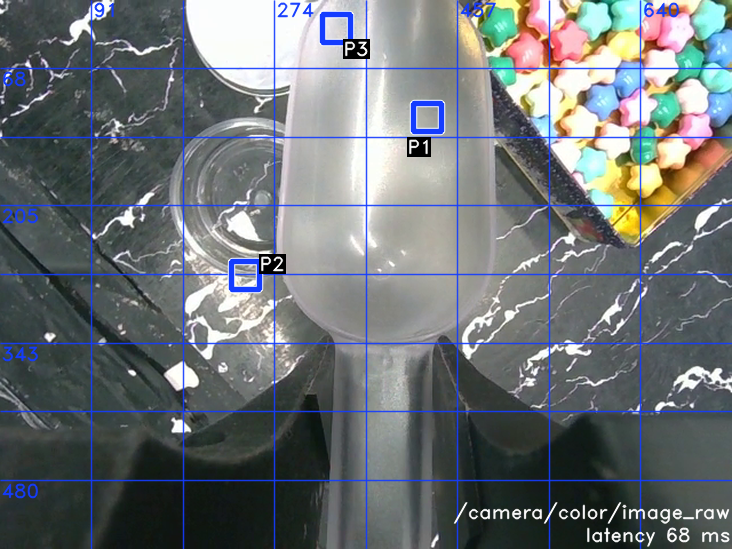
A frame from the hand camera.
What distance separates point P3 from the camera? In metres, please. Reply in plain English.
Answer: Maybe 0.15 metres.
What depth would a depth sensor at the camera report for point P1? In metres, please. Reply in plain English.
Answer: About 0.14 metres from the camera.
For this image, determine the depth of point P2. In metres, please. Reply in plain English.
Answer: 0.32 metres from the camera.
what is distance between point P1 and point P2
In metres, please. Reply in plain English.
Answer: Roughly 0.21 metres.
